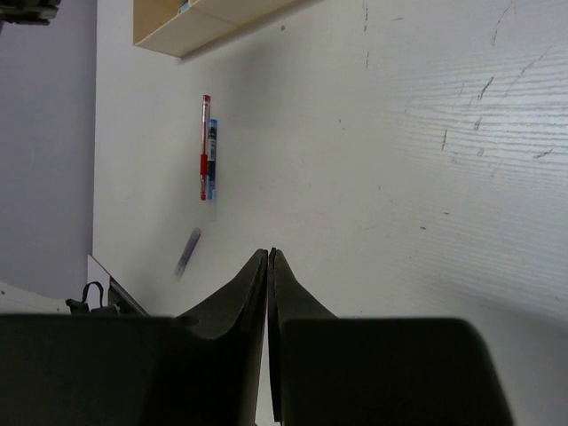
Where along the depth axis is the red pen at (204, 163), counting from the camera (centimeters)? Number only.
50
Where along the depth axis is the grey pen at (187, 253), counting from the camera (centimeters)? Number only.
55
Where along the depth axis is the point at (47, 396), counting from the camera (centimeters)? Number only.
3
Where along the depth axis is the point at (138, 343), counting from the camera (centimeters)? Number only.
3
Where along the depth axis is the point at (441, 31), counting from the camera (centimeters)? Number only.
26
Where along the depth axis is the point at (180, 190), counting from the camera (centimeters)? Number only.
57
